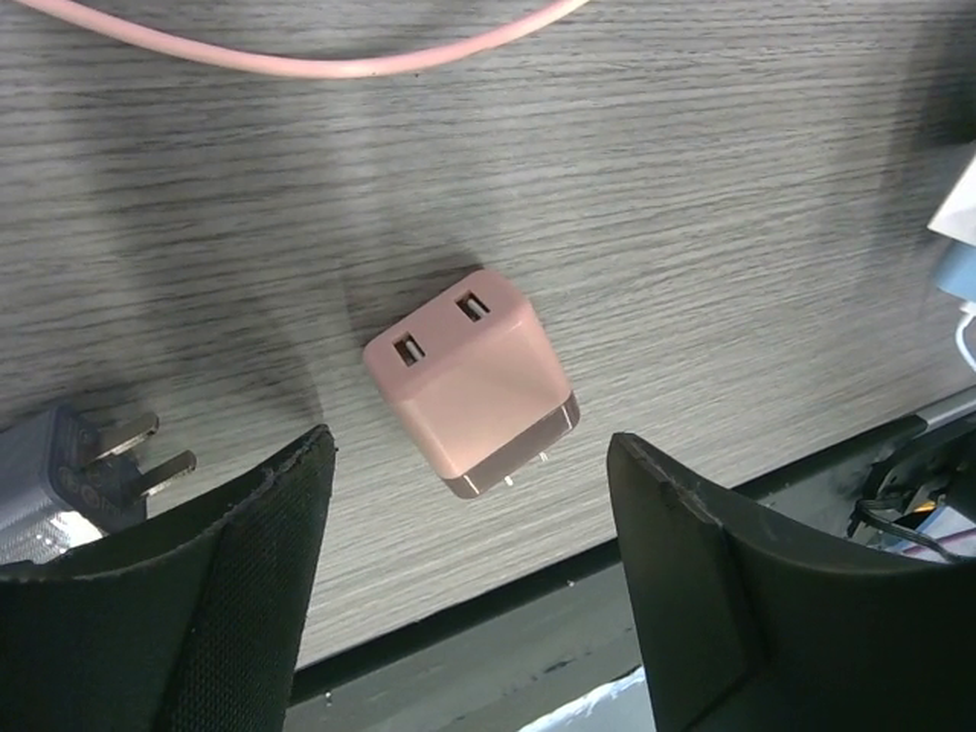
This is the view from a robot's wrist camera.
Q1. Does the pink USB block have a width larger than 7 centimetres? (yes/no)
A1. no

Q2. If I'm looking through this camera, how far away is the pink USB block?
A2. 13.4 centimetres

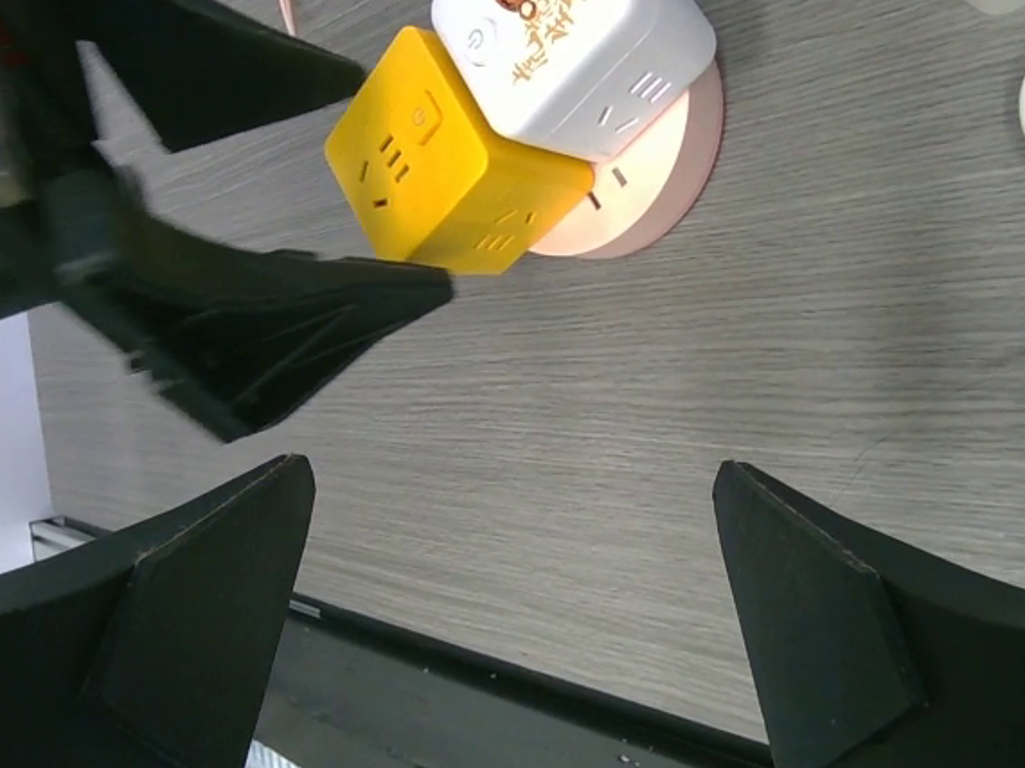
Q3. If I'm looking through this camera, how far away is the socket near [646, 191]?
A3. 23.9 centimetres

